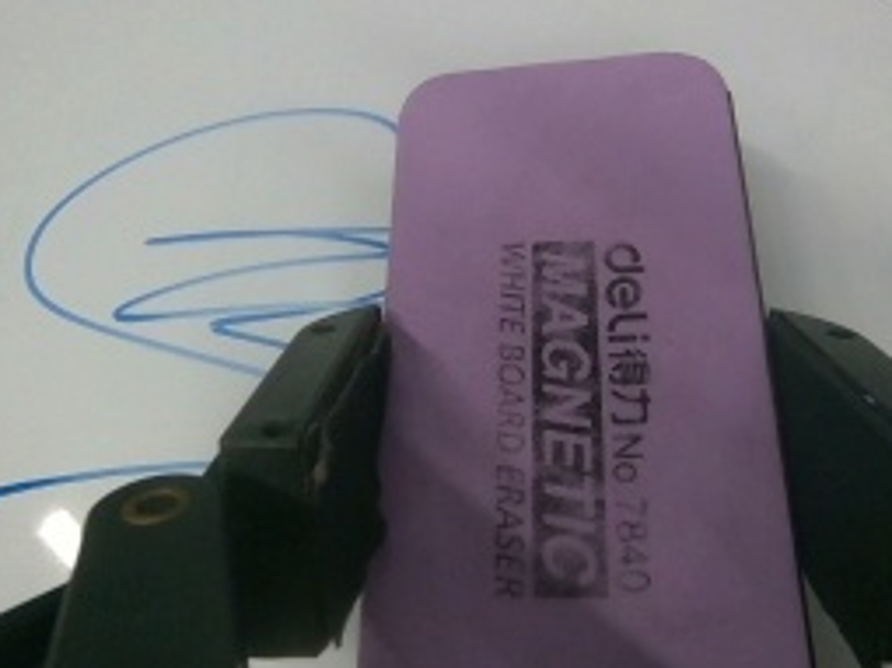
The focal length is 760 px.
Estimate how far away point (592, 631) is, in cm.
7.6
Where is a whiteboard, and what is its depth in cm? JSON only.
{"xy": [82, 92], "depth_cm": 17.0}
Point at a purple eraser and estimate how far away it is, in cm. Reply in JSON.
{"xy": [585, 617], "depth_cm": 7.6}
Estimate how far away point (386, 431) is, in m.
0.085
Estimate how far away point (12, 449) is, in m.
0.136
